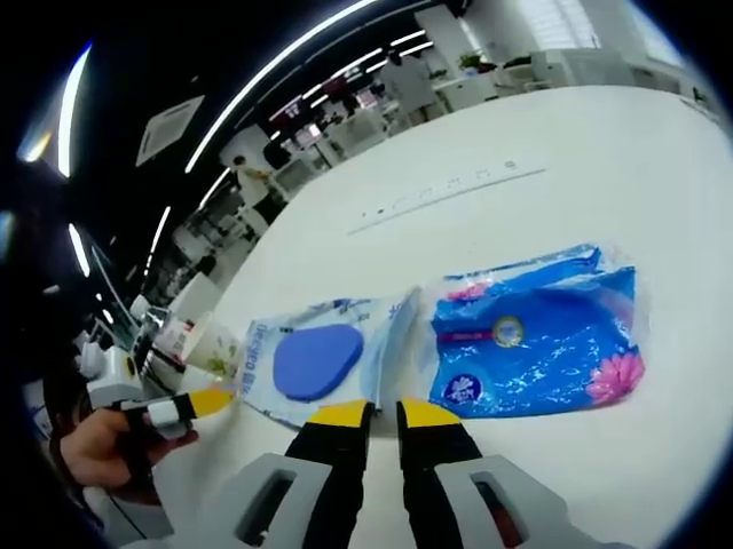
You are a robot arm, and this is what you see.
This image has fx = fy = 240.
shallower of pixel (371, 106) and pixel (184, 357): pixel (184, 357)
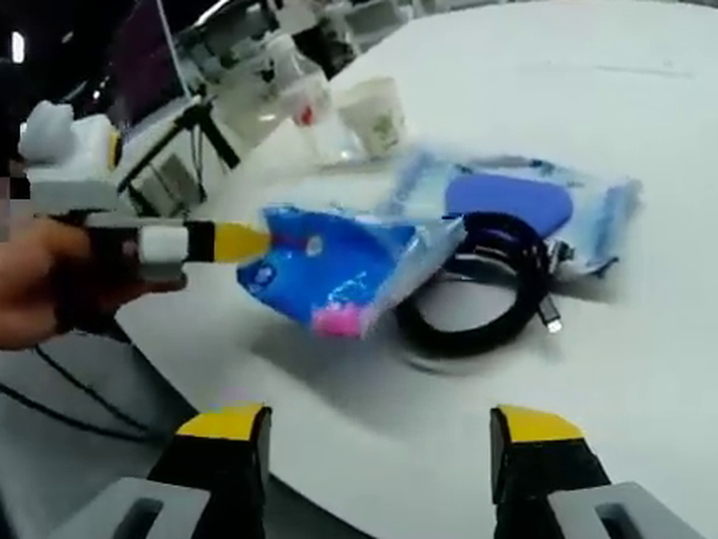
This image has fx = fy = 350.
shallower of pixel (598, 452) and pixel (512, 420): pixel (512, 420)
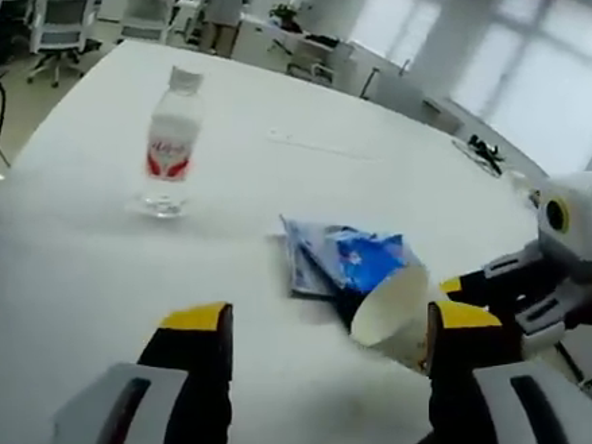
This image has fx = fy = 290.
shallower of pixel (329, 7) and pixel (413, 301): pixel (413, 301)
